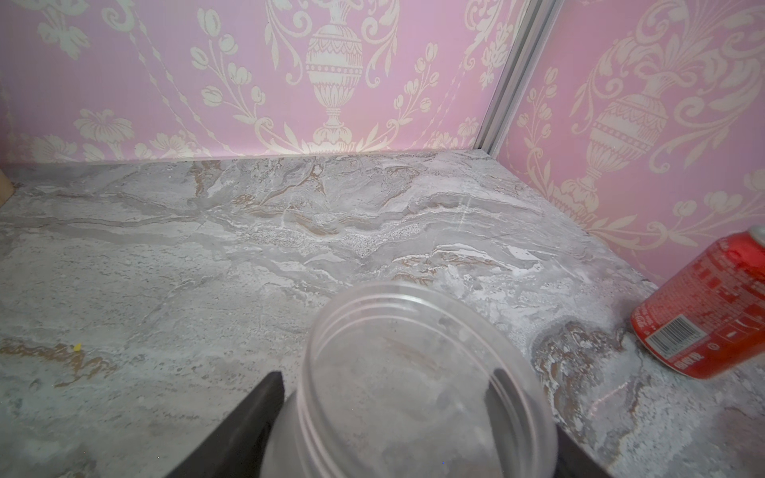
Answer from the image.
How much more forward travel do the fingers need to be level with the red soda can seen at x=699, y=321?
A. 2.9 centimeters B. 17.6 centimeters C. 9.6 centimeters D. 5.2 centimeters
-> C.
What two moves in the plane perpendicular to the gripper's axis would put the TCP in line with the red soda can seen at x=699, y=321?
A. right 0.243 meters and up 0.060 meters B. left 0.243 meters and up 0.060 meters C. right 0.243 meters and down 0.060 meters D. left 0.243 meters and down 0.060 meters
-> C.
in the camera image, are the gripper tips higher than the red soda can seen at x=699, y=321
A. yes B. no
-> B.
